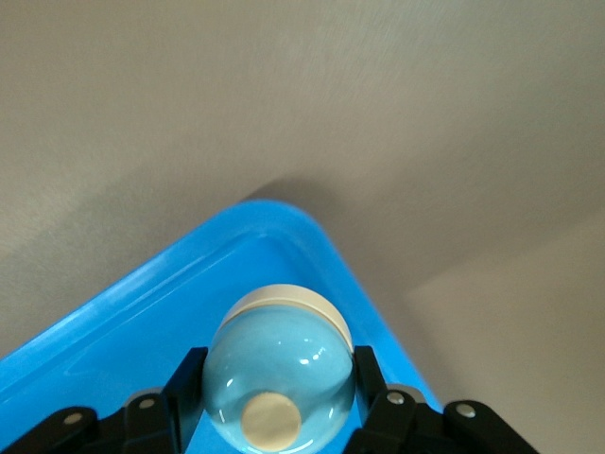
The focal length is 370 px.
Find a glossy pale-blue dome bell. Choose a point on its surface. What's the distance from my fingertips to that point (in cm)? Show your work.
Where the fingertips would meet: at (280, 361), depth ~ 16.4 cm
Glossy pale-blue dome bell: at (280, 363), depth ~ 12.0 cm
Ahead = object depth - fingertip depth = 12.0 - 16.4 = -4.4 cm
Right of the fingertips ~ 0.3 cm
Down from the fingertips ~ -1.5 cm
Total distance = sqrt(ahead**2 + right**2 + down**2) = sqrt((-4.4)**2 + 0.3**2 + (-1.5)**2) = 4.7 cm
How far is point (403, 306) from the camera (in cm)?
22.6
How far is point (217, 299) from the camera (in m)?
0.21
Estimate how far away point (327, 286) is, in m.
0.18
